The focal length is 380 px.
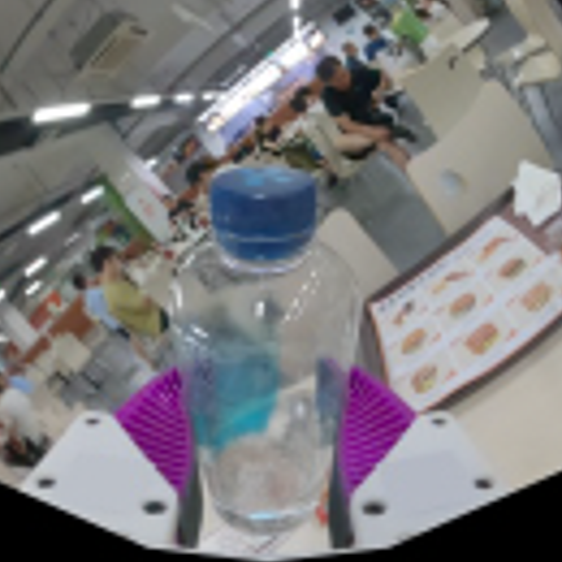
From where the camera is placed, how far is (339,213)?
76.8cm

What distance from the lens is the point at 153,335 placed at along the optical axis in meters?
2.577

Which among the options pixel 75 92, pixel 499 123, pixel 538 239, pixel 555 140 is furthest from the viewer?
pixel 75 92

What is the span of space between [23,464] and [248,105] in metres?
6.808

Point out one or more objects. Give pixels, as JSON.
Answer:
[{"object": "clear plastic bottle", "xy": [261, 343]}]

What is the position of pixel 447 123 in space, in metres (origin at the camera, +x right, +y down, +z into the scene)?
(0.770, -0.689, 1.492)

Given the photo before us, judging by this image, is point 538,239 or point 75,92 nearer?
point 538,239

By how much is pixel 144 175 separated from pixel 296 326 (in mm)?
7270

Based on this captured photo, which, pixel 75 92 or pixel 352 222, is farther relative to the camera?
pixel 75 92

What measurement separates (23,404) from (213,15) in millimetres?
6429

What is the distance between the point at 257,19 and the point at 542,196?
7727 millimetres

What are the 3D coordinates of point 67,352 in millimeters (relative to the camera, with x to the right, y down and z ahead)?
(-2666, 1004, 4178)

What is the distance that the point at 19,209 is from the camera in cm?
550.3

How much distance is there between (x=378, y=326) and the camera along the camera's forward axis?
592 millimetres

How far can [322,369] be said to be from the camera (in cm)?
9.3

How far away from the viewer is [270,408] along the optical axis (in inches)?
3.76

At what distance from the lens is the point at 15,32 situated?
2.457 metres

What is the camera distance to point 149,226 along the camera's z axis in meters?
6.706
